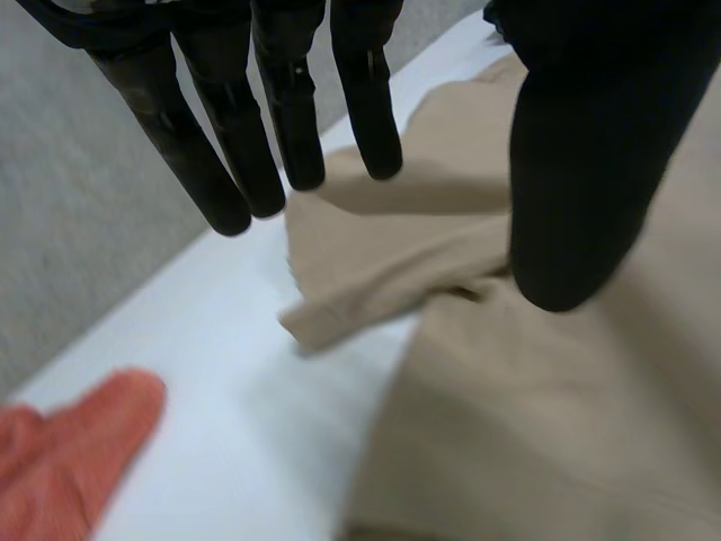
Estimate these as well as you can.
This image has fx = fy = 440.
Out of pixel (332, 468) and pixel (184, 329), closest to the camera is pixel (332, 468).
Seen from the camera, of pixel (130, 177) and pixel (21, 94) the further one is pixel (130, 177).
The z-distance from the camera to pixel (126, 169) is 57 centimeters.
In this photo, of pixel (7, 192) and pixel (136, 287), the one closer to the camera is pixel (7, 192).
